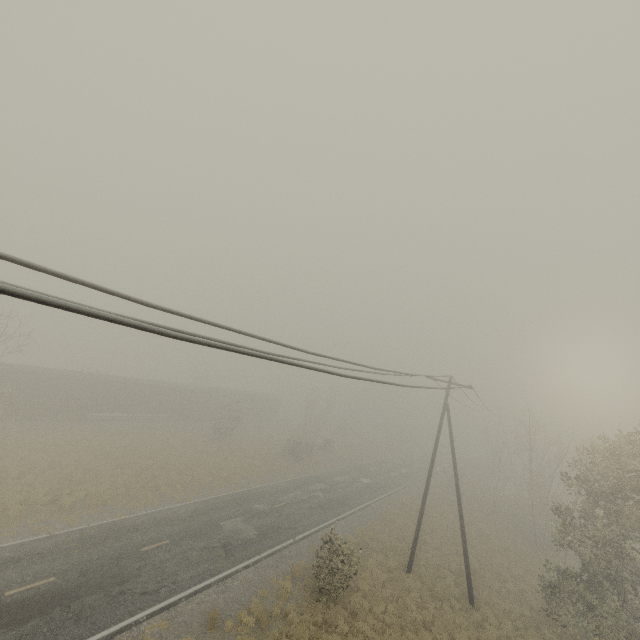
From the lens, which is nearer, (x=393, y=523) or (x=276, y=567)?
(x=276, y=567)

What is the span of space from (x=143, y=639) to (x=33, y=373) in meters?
28.4

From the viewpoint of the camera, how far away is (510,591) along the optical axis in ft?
65.3

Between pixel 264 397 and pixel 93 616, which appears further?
pixel 264 397

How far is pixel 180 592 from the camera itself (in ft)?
45.3

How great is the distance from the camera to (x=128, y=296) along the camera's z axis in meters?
4.38

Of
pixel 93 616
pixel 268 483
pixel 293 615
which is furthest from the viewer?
pixel 268 483

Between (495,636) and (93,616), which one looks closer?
(93,616)

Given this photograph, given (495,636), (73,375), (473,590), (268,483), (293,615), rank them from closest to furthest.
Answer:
(293,615) → (495,636) → (473,590) → (268,483) → (73,375)

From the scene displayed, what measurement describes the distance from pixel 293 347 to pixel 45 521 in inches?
772

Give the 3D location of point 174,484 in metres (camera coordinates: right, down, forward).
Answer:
(-11.14, 12.59, 24.50)

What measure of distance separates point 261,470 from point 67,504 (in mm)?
16398

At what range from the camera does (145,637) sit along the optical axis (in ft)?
37.7

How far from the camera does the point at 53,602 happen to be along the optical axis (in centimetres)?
1184

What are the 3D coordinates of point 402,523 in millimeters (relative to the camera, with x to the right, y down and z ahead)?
(6901, 17021, 26766)

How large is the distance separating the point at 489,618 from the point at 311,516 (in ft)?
39.5

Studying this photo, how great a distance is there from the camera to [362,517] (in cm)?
2653

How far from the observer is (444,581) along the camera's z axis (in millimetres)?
19578

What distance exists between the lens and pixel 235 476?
29.1m
